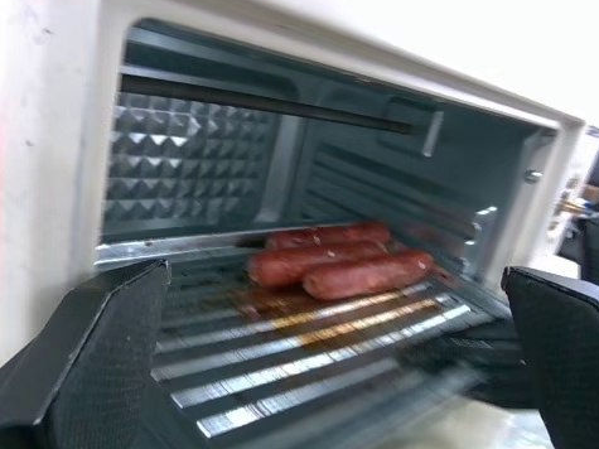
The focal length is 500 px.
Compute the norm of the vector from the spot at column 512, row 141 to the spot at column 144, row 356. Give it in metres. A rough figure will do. ~0.28 m
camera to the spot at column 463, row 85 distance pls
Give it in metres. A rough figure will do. ~0.19 m
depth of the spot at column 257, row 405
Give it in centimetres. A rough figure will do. ~18 cm
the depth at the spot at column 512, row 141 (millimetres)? ~309 mm
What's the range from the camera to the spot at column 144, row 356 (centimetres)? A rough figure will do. ~9 cm
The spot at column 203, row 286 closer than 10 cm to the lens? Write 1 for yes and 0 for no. 0
